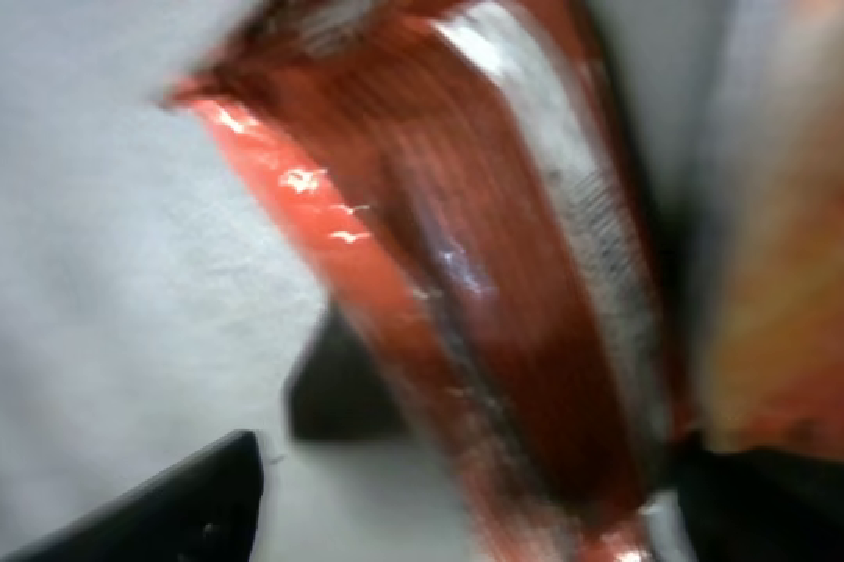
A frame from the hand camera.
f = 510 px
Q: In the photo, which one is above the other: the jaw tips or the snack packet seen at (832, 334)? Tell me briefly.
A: The snack packet seen at (832, 334) appears above the jaw tips in the photo.
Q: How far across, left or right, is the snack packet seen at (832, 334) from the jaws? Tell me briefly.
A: For the snack packet seen at (832, 334): 50 millimeters right.
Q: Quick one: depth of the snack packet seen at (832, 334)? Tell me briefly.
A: Close to 67 millimeters.
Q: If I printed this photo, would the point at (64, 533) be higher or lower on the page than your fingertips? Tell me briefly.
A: In the photo, the point at (64, 533) appears lower than the fingertips.
